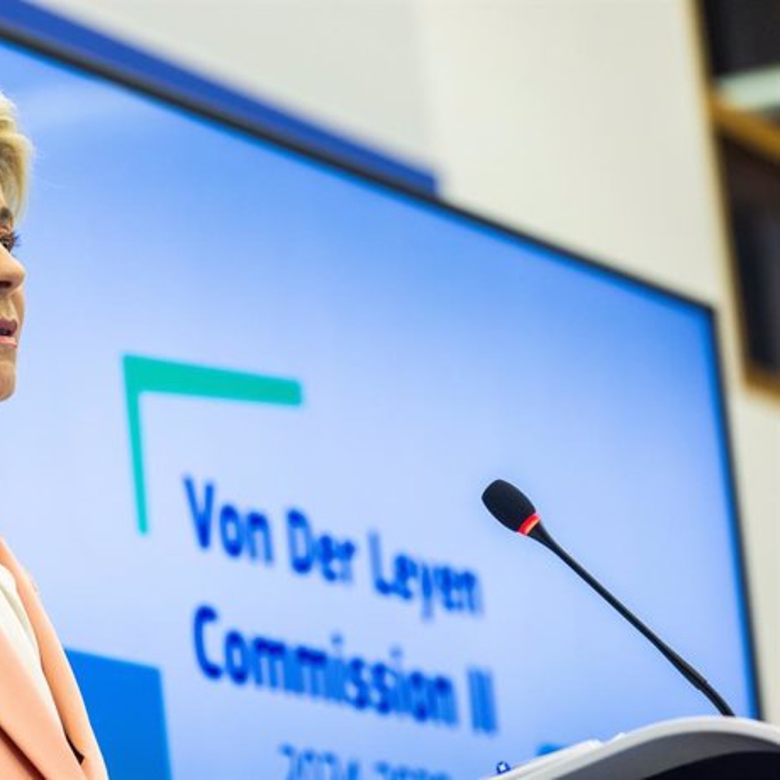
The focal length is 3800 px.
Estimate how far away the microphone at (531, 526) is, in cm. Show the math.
Opposite edges: (489, 482), (721, 714)
Real span across the view ≈ 32.9 cm
Span in pixels = sqrt((721 - 489)^2 + (714 - 482)^2) = 328 px
Distance = focal length * real span / span in pixels = 3800 * 32.9 / 328 = 381.2 cm
